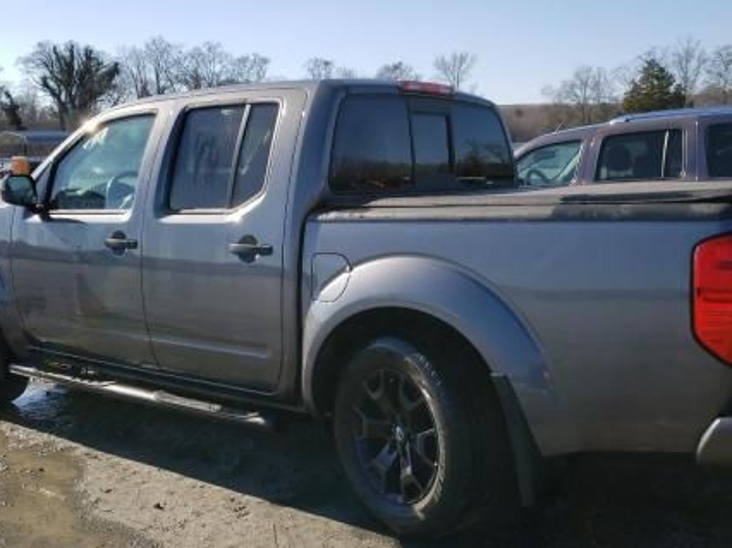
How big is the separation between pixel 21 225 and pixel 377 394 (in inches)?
113

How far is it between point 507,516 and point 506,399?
0.95 m

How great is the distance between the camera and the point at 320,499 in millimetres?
4401

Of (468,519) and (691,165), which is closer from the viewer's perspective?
(468,519)

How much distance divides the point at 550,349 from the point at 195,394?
84.7 inches

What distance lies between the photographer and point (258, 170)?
4351 millimetres

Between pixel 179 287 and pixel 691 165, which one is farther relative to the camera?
pixel 691 165

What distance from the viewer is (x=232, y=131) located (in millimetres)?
4547

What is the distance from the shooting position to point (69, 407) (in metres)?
6.23

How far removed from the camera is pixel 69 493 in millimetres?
4595

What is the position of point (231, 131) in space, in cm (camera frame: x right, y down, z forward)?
(-69, -73, 455)

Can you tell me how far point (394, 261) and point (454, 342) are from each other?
42 cm

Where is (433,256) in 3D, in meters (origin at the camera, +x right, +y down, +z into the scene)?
(0.28, -0.07, 3.57)

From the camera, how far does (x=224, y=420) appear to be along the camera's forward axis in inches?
172

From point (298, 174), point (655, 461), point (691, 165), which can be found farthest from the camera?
point (691, 165)

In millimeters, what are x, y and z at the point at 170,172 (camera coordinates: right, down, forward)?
(-1041, -540, 4738)

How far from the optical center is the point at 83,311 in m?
5.15

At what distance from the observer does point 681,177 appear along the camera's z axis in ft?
23.6

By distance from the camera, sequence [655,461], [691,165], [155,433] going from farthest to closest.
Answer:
[691,165], [155,433], [655,461]

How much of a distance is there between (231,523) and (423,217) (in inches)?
68.7

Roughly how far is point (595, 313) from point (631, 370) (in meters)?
0.24

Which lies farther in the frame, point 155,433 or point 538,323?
point 155,433

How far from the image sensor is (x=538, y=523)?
13.0 feet
